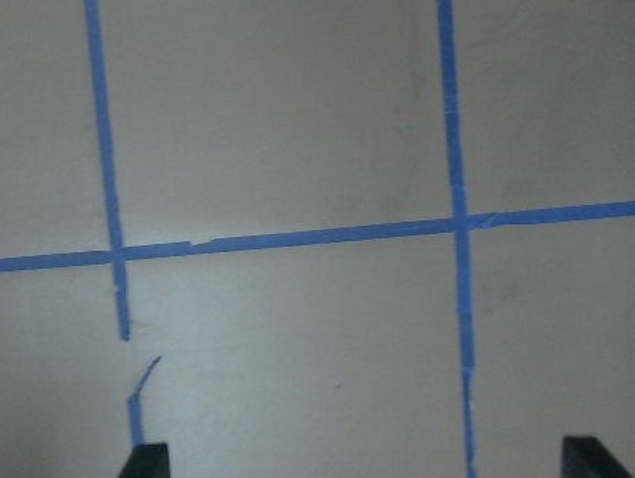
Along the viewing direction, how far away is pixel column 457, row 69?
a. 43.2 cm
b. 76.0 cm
a.

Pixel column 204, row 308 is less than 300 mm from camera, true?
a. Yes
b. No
b.

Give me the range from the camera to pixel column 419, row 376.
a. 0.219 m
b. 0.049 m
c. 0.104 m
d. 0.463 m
d.

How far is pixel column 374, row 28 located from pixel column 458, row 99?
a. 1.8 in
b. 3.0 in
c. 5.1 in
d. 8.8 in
b.

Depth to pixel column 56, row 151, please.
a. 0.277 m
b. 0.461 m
b.

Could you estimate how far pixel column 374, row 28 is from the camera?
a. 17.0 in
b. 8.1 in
a.

